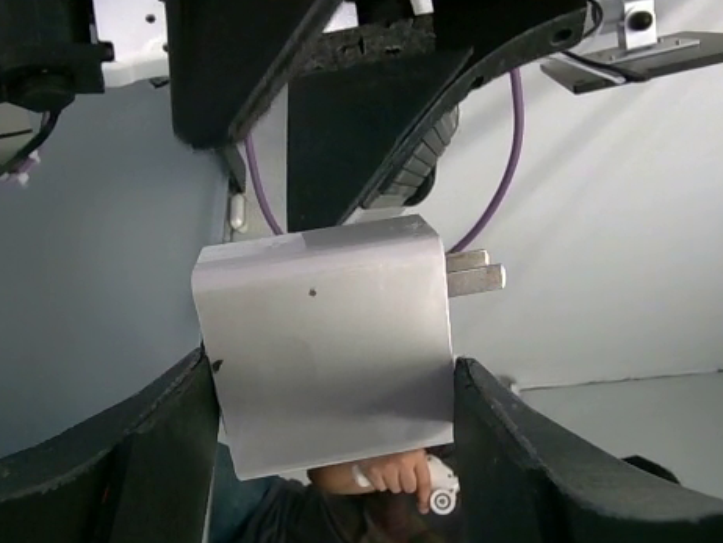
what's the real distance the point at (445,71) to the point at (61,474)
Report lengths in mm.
Looks like 163 millimetres.
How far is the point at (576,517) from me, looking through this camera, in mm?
I'd say 59 millimetres.
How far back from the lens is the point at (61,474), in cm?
Estimated at 7.5 centimetres.
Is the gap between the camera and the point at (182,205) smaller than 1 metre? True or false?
true
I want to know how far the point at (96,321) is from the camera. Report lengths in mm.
Estimated at 639 millimetres.
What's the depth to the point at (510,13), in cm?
Around 19.8 centimetres.
